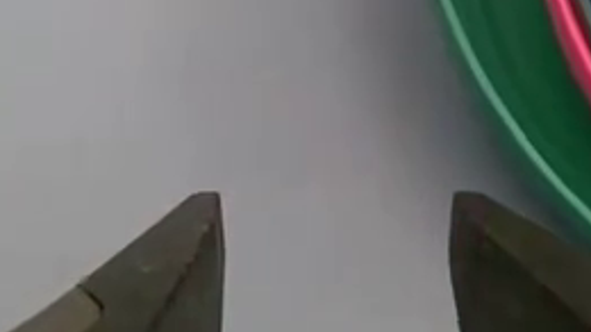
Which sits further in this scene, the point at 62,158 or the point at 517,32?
the point at 517,32

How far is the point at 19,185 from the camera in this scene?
20.4cm

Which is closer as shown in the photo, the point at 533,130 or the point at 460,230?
the point at 460,230

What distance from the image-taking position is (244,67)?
0.231 meters

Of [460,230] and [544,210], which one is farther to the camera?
[544,210]

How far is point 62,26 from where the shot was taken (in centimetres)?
22.1

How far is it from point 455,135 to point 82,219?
4.68 inches

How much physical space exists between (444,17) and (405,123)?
4.3cm

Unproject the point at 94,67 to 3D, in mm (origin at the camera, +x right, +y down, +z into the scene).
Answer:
(-61, -30, 219)

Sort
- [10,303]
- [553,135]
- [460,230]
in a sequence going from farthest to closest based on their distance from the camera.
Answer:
1. [553,135]
2. [10,303]
3. [460,230]

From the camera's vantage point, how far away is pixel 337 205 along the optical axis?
0.224 meters

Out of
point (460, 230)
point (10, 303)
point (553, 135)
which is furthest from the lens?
point (553, 135)

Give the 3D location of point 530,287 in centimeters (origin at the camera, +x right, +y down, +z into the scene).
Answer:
(2.5, 1.3, 8.1)

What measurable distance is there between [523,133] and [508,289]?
136 millimetres

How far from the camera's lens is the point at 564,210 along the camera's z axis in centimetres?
19.9

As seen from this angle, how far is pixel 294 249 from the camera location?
0.712ft

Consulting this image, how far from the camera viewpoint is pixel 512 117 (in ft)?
0.711

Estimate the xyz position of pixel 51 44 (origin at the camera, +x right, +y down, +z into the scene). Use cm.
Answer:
(-7.4, -3.7, 21.8)

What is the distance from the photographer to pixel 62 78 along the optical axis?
216 mm

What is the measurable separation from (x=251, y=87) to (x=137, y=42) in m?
0.038

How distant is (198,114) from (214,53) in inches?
0.85

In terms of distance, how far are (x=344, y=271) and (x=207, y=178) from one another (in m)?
0.048

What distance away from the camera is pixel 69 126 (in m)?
0.212
